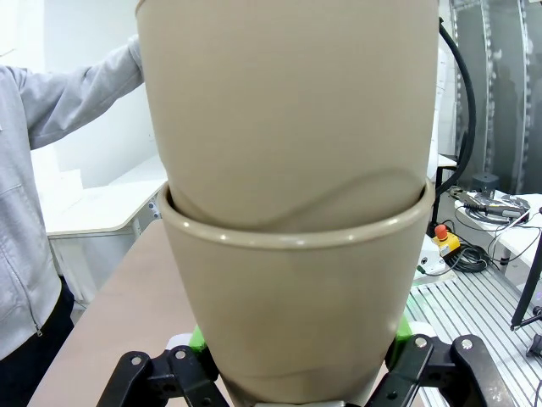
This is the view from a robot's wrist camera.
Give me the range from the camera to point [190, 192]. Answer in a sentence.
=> From where the picture was taken, point [190, 192] is about 7cm away.
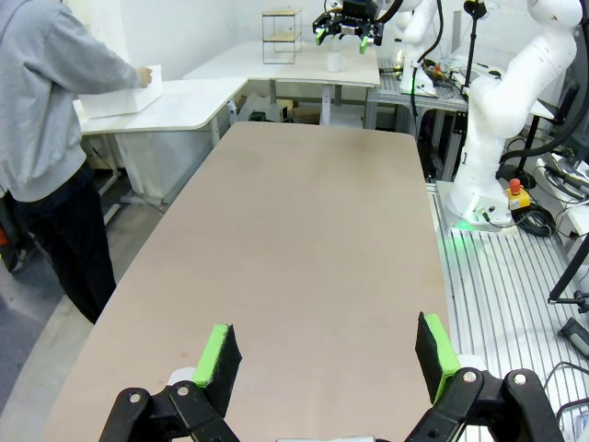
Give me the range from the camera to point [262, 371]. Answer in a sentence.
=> From where the picture was taken, point [262, 371] is about 46cm away.
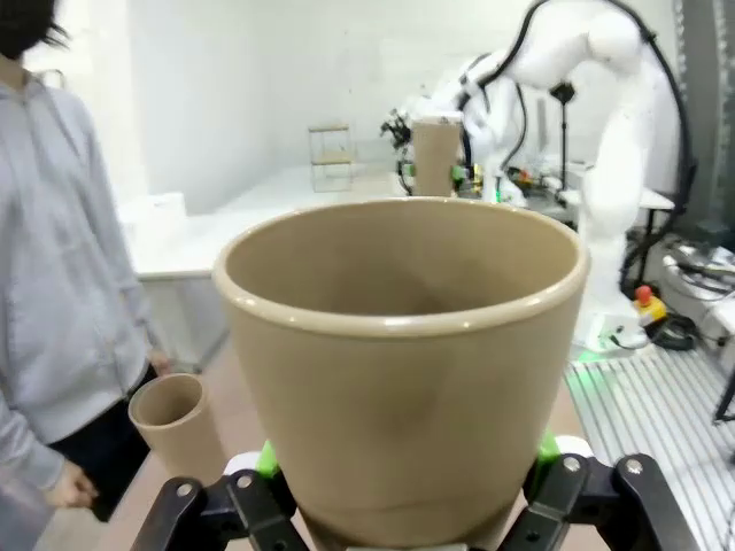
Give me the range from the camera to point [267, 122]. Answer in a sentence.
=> From where the picture was taken, point [267, 122] is about 335cm away.
